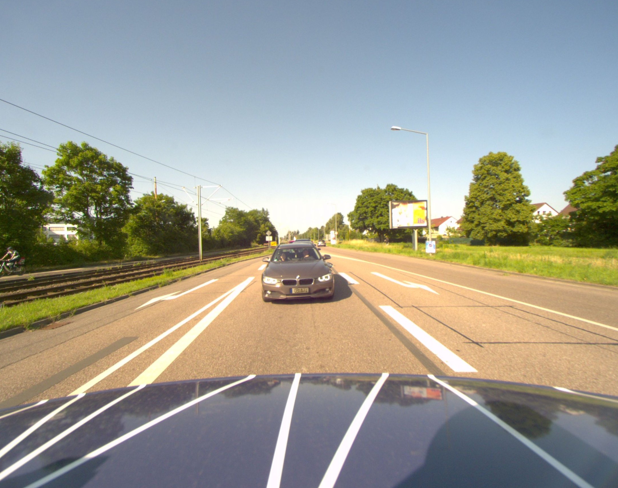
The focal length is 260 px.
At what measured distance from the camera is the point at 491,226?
4030 centimetres

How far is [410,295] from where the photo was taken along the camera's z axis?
25.0 feet

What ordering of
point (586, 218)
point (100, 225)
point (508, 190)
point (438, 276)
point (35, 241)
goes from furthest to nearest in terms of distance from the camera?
1. point (508, 190)
2. point (586, 218)
3. point (100, 225)
4. point (35, 241)
5. point (438, 276)

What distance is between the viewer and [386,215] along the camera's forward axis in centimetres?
5969

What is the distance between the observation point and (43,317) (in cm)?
591

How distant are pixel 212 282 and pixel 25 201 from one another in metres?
17.6

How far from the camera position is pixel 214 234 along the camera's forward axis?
58557mm

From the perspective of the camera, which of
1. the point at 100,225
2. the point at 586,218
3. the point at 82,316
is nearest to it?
the point at 82,316

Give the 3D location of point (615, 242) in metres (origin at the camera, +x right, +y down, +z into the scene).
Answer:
(38.27, -0.18, 34.02)

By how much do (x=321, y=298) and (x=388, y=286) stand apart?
13.1 ft

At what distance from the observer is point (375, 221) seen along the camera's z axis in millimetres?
60697

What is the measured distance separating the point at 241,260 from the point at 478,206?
128 ft

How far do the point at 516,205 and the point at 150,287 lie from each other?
47070mm

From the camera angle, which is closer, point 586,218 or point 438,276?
point 438,276

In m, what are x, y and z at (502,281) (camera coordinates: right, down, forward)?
(7.47, 1.46, 10.32)

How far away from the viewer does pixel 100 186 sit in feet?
77.5

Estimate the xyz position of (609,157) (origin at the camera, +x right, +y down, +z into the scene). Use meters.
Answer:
(31.50, -9.06, 28.56)

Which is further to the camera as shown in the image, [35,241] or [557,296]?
[35,241]

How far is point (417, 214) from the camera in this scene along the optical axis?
26673mm

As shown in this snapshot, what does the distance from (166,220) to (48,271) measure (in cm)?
1521

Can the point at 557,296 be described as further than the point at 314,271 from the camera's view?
Yes

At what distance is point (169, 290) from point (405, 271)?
10.8 m

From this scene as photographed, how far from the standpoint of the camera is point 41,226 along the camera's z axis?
1923 centimetres
